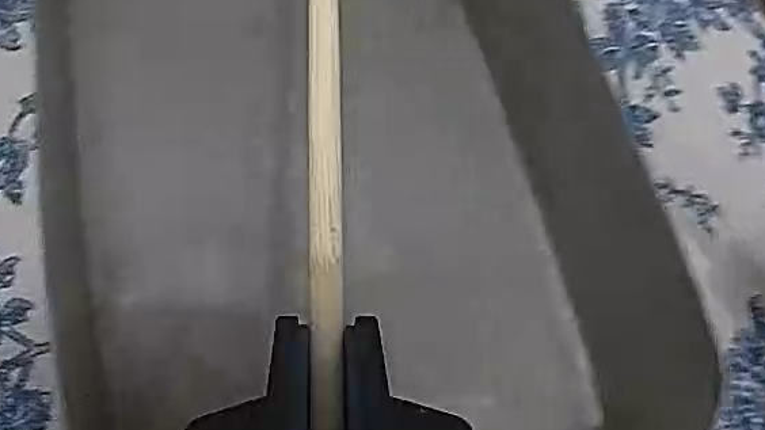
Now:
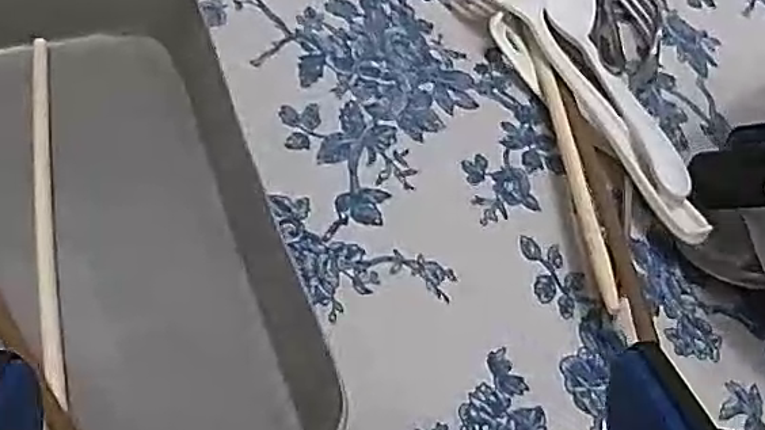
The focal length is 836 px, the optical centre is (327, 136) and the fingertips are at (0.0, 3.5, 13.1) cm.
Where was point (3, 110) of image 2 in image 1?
out of view
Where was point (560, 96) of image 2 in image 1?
out of view
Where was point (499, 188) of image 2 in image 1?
[752, 122]
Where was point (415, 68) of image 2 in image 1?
out of view
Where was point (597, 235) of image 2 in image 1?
out of view
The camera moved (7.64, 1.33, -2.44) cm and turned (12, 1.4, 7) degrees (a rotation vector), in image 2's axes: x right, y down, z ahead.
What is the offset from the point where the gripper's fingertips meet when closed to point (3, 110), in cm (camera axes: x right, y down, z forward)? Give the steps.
Match in image 1: out of view, so can't triangulate
Depth ≈ 27.5 cm
Right of the camera ≈ -11.3 cm
Down from the camera ≈ -0.9 cm
Offset = (right, down, depth) − fingertips = (-11.3, -0.9, 27.5) − (0.0, 3.5, 13.1) = (-11.3, -4.4, 14.4) cm
Would the fingertips close on that exact spot? no
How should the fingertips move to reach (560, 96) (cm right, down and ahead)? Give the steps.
Match in image 1: out of view, so can't triangulate
Depth ≈ 28.2 cm
Right of the camera ≈ 8.1 cm
Down from the camera ≈ -1.4 cm
Offset = (right, down, depth) − fingertips = (8.1, -1.4, 28.2) − (0.0, 3.5, 13.1) = (8.1, -4.9, 15.1) cm
Would the fingertips close on that exact spot? no
